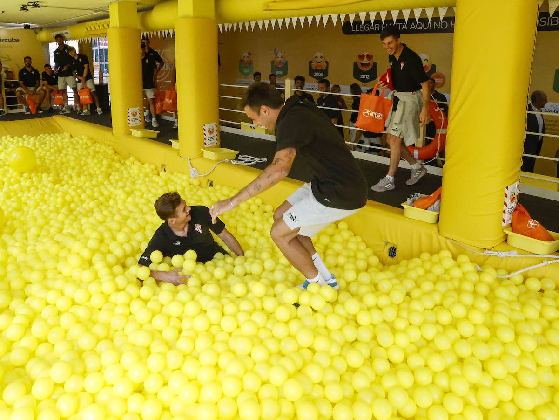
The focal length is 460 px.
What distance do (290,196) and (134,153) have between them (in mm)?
4523

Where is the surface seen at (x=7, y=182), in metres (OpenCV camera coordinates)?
(-3.27, -0.34, 5.47)

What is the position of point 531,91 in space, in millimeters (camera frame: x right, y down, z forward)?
(3524, -1655, 6374)

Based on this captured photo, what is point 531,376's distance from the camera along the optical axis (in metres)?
2.28

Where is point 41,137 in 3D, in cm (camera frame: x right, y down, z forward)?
(-403, -122, 771)

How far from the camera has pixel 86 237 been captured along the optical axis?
12.3ft

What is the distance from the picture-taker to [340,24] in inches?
334

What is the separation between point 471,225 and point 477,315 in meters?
0.84

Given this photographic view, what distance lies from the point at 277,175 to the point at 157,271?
4.02 feet

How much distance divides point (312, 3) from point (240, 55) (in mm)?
6355

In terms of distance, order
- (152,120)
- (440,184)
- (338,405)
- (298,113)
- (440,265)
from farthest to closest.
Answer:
1. (152,120)
2. (440,184)
3. (440,265)
4. (298,113)
5. (338,405)

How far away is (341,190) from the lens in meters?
2.83

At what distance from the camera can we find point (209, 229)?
3.52 meters

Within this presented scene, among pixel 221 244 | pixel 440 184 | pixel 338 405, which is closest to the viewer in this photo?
pixel 338 405

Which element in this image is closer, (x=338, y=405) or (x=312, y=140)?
(x=338, y=405)

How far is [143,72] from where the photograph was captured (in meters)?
8.57

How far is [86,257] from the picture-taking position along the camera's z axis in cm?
342

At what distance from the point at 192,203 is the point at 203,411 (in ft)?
9.91

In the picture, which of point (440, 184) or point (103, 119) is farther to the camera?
point (103, 119)

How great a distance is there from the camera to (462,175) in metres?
3.28

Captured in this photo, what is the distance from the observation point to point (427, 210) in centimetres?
365

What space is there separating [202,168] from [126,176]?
1.11 meters

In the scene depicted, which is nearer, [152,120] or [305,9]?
[305,9]
